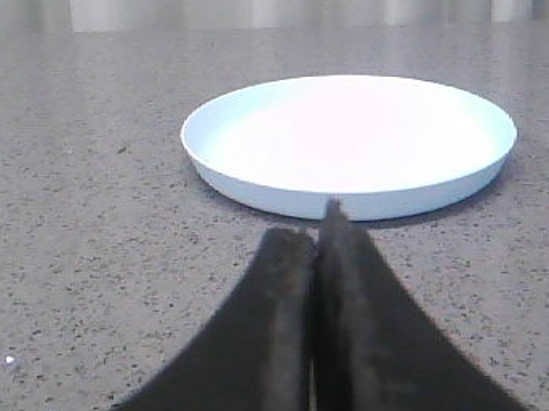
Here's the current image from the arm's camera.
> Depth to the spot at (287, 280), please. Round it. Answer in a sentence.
From where the picture was taken, the spot at (287, 280) is about 10 centimeters away.
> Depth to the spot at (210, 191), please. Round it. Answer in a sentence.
From where the picture was taken, the spot at (210, 191) is about 41 centimeters away.
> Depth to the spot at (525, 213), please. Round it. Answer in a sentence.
From where the picture was taken, the spot at (525, 213) is about 38 centimeters away.
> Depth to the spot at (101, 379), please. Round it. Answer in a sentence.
From where the picture was taken, the spot at (101, 379) is about 28 centimeters away.
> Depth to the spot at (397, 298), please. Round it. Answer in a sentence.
From where the picture was taken, the spot at (397, 298) is about 10 centimeters away.
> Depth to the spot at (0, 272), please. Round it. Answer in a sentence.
From where the picture was taken, the spot at (0, 272) is about 35 centimeters away.
